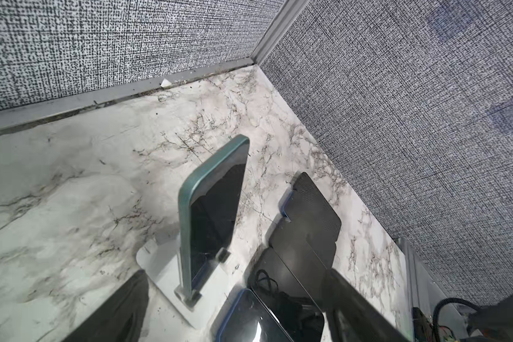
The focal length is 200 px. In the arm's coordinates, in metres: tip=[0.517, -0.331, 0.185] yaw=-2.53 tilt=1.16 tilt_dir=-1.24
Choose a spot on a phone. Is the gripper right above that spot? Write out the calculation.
Phone: at (208, 197)
Spot straight below the gripper: (143, 303)
Gap right in the picture ≈ -0.009 m, after correcting for the viewing angle (in raw pixels, the point is right of the landing spot)
Gap up in the picture ≈ 0.045 m
Picture right, in the arm's axes = (cos(yaw), sin(yaw)) = (cos(-2.53), sin(-2.53)) = (-0.819, -0.574)
Picture up, in the arm's axes = (-sin(yaw), cos(yaw)) = (0.574, -0.819)
Move = gap right × picture right + gap up × picture up = -0.009 × (-0.819, -0.574) + 0.045 × (0.574, -0.819) = (0.033, -0.032) m
New position = tip + move = (0.517, -0.331) + (0.033, -0.032) = (0.550, -0.363) m
Distance to move = √(0.033² + (-0.032)²) = 0.046 m
Lined up (within 0.02 m)? 0.046 ≥ 0.02, so no
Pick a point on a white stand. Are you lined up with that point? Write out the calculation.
White stand: at (156, 256)
Spot straight below the gripper: (143, 303)
Gap right in the picture ≈ 0.000 m
Gap up in the picture ≈ 0.040 m
Picture right, in the arm's axes = (cos(yaw), sin(yaw)) = (cos(-2.53), sin(-2.53)) = (-0.819, -0.574)
Picture up, in the arm's axes = (-sin(yaw), cos(yaw)) = (0.574, -0.819)
Move = gap right × picture right + gap up × picture up = 0.000 × (-0.819, -0.574) + 0.040 × (0.574, -0.819) = (0.023, -0.033) m
New position = tip + move = (0.517, -0.331) + (0.023, -0.033) = (0.540, -0.364) m
Distance to move = √(0.023² + (-0.033)²) = 0.040 m
Lined up (within 0.02 m)? 0.040 ≥ 0.02, so no
